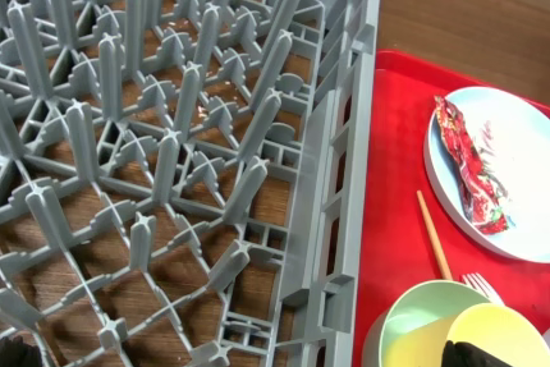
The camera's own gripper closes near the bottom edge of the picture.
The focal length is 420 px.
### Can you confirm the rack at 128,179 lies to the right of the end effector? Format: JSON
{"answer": false}

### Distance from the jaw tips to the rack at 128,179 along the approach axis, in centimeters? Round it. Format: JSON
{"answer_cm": 22}

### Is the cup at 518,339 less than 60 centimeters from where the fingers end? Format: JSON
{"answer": true}

